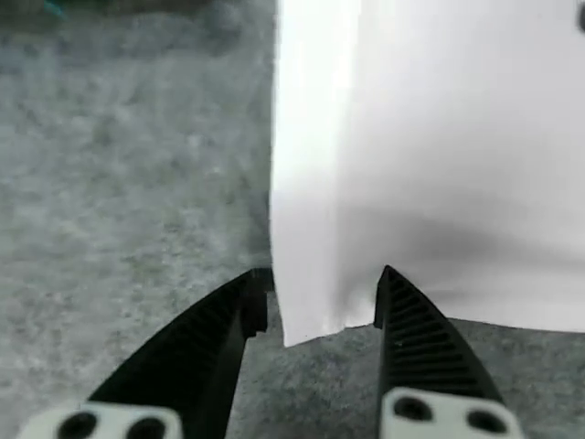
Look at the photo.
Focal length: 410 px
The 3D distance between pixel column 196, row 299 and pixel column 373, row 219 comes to 5.8 centimeters.
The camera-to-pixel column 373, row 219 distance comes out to 11.3 centimeters.
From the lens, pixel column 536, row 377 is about 13.8 centimeters away.
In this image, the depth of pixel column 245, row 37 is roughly 9.5 centimeters.
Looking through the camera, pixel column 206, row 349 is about 9.4 centimeters away.
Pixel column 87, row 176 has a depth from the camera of 11.0 centimeters.
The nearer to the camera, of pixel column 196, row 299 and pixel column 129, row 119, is pixel column 129, row 119.
